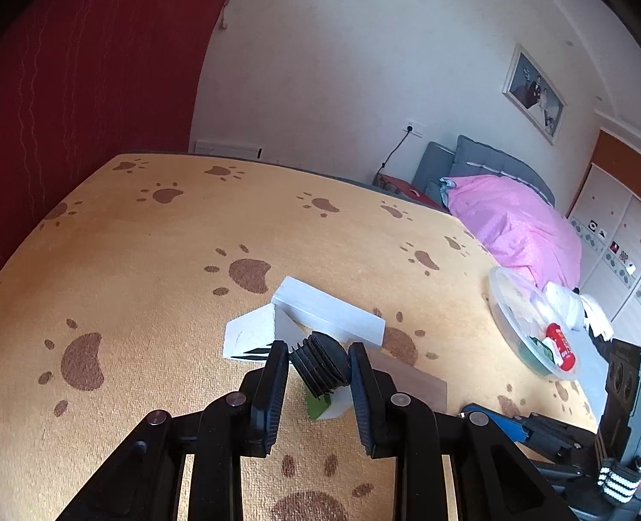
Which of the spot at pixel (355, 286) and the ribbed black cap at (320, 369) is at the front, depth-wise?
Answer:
the ribbed black cap at (320, 369)
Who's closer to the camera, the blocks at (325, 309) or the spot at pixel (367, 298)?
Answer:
the blocks at (325, 309)
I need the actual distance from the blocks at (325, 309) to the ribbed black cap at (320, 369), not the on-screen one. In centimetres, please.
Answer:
roughly 8.4 cm
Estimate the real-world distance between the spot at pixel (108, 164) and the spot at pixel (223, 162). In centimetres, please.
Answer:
roughly 20.7 cm
